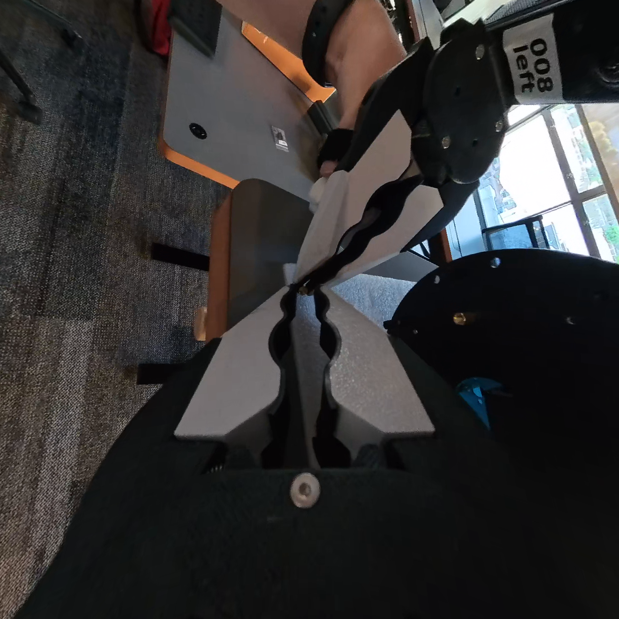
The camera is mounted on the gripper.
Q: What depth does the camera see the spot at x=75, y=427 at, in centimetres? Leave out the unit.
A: 83.2
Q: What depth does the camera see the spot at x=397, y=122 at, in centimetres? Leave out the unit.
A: 13.3
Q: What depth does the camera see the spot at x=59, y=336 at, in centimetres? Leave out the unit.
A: 85.3
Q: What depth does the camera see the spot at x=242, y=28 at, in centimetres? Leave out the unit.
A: 68.7
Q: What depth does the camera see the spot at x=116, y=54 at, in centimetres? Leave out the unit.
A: 117.2
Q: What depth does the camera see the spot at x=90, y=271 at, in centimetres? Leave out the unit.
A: 94.4
